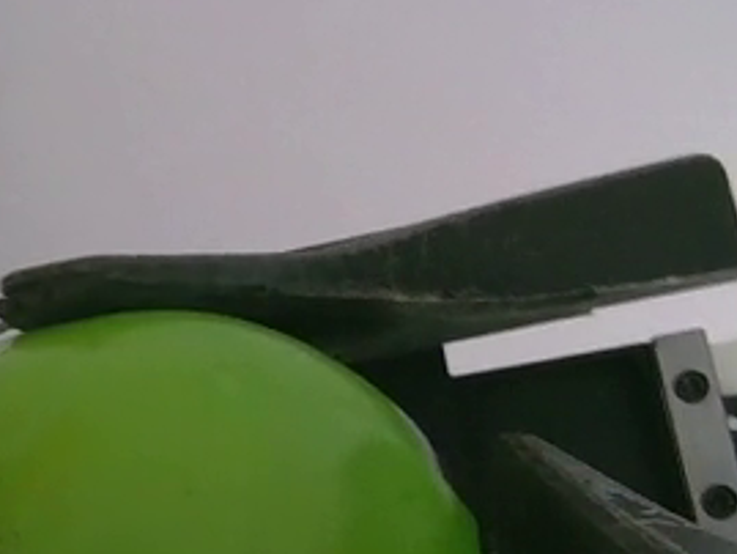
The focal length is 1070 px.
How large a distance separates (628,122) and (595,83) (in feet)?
0.104

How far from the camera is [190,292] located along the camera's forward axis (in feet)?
0.420

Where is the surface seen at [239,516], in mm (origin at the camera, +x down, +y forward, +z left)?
(23, 99, 12)

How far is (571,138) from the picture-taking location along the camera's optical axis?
28.02 inches

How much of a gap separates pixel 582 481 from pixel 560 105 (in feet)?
1.991

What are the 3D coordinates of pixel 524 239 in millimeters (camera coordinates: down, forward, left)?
(-6, 173, -23)

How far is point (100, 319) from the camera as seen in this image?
0.120 metres

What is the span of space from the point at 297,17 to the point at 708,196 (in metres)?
0.548

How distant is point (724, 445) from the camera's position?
19.2 cm

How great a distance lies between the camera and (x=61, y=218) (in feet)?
2.281

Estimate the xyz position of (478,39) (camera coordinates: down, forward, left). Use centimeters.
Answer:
(-15.1, 71.0, -6.7)

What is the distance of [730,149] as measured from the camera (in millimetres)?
721

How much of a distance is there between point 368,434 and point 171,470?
0.023 m

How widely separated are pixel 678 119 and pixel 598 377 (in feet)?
1.778

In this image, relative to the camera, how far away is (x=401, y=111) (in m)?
0.709

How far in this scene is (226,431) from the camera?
0.104 meters

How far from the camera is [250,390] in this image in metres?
0.110

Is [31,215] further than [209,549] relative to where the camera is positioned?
Yes

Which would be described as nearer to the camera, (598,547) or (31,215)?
(598,547)
